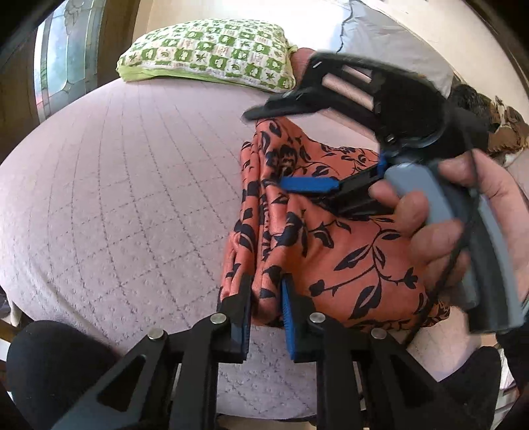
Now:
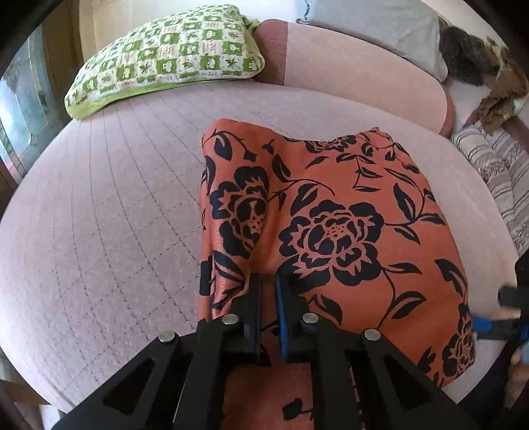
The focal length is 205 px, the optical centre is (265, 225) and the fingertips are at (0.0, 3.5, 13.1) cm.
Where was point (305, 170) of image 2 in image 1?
[320, 158]
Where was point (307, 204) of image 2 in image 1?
[322, 175]
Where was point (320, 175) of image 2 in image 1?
[330, 162]
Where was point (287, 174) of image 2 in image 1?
[308, 158]
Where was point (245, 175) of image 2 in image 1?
[285, 150]
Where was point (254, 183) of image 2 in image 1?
[289, 156]
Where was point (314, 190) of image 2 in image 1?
[326, 169]
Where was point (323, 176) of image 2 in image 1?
[331, 163]
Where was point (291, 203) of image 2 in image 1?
[311, 174]
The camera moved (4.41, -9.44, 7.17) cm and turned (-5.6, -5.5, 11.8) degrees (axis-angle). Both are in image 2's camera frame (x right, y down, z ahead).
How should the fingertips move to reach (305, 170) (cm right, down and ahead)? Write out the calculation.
Same point in image 1: (320, 158)
Lens distortion: too large to triangulate
Depth by eye ≈ 16.2 cm
Right of the camera ≈ 3.2 cm
Down from the camera ≈ -4.6 cm
Offset = (right, down, depth) - fingertips = (3.2, -4.6, 16.2) - (0.0, 3.5, 13.1) = (3.2, -8.1, 3.1) cm
Is that point where the fingertips would close? no
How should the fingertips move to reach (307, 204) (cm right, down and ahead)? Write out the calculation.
Same point in image 1: (322, 175)
Lens distortion: too large to triangulate
Depth by eye ≈ 14.4 cm
Right of the camera = (x - centre x) * depth / focal length = (307 - 265) * 14.4 / 205 = 3.0 cm
Down from the camera = (y - centre y) * depth / focal length = (204 - 225) * 14.4 / 205 = -1.5 cm
Offset = (right, down, depth) - fingertips = (3.0, -1.5, 14.4) - (0.0, 3.5, 13.1) = (3.0, -5.0, 1.3) cm
Is that point where the fingertips would close? no
